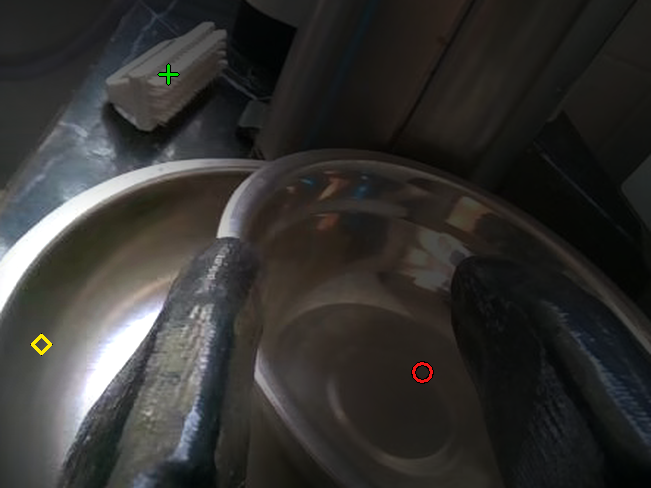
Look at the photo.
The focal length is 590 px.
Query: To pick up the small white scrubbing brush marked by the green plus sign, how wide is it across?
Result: 3.0 centimeters
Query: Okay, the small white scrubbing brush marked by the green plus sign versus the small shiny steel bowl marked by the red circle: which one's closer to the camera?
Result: the small shiny steel bowl
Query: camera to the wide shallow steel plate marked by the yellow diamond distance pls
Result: 15.0 centimeters
